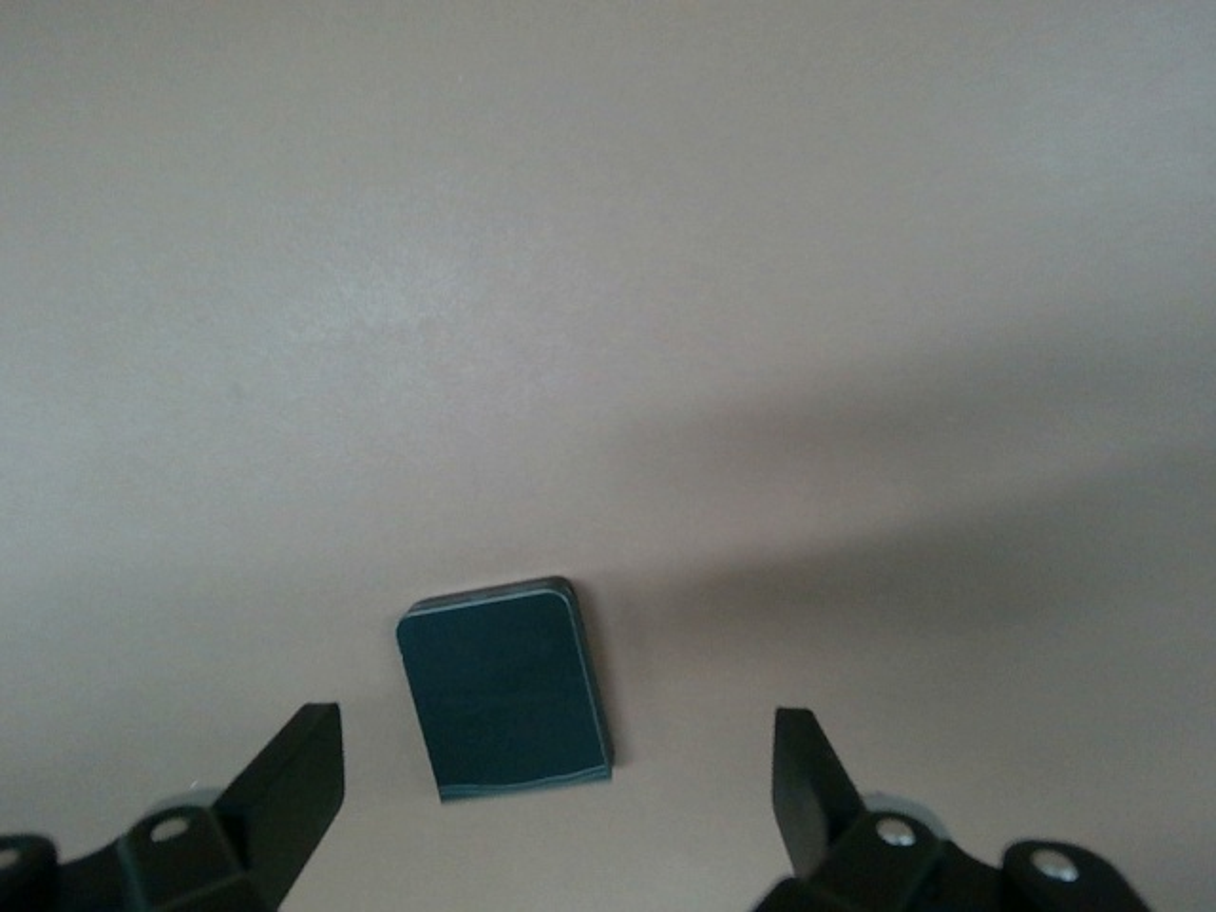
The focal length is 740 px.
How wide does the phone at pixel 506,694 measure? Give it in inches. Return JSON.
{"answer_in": 2.9}
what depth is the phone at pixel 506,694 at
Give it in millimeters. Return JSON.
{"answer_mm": 290}
